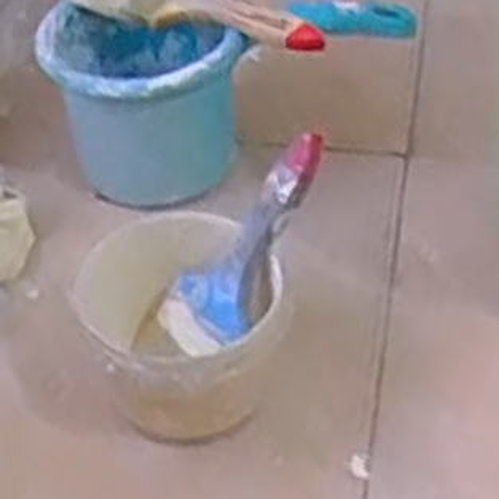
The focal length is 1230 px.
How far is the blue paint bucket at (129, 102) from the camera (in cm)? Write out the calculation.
Edge pixels: (34, 49), (250, 49)
Actual span ≈ 15.5 cm
Span in the image = 250 - 34 = 216 px
Distance = focal length × actual span / span in the image = 1230 × 15.5 / 216 = 88.3 cm
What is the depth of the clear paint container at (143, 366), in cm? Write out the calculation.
Edge pixels: (180, 210), (180, 442)
Actual span ≈ 13.3 cm
Span in the image = 442 - 210 = 232 px
Distance = focal length × actual span / span in the image = 1230 × 13.3 / 232 = 70.5 cm
